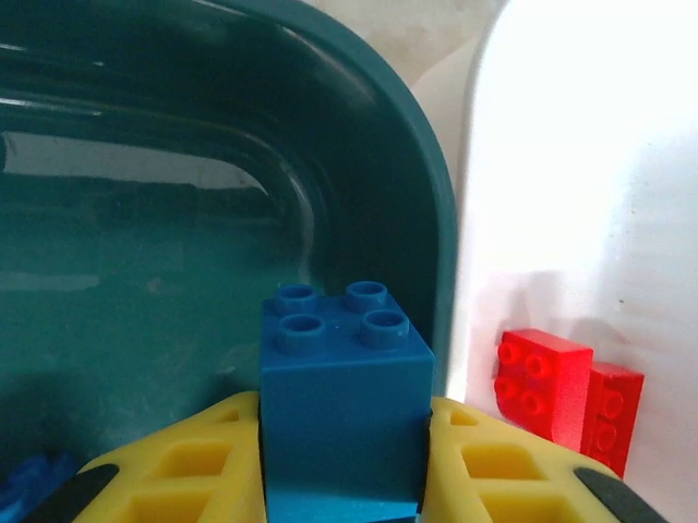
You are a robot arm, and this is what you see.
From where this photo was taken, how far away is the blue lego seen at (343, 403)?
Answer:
Approximately 3.0 in.
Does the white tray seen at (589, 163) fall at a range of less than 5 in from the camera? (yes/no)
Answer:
no
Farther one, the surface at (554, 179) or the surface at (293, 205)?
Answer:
I think the surface at (554, 179).
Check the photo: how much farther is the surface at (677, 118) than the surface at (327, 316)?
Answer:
Roughly 3.7 in farther from the camera.
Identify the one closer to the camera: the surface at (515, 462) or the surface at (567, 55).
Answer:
The surface at (515, 462) is closest.
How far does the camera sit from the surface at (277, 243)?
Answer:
Looks like 5.8 in.
